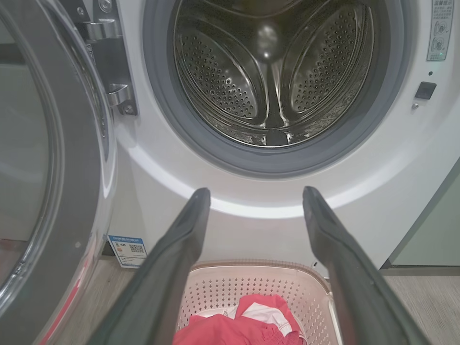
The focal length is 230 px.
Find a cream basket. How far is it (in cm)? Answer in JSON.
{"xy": [254, 287], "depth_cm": 49.1}
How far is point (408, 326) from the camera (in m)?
0.051
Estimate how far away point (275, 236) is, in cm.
47.3
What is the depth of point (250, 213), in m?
0.439
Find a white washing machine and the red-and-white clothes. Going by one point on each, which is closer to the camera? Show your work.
White washing machine: at (254, 220), depth ≈ 44.5 cm
Red-and-white clothes: at (245, 326), depth ≈ 40.3 cm
Compare the depths: 40.3 < 44.5
Answer: red-and-white clothes
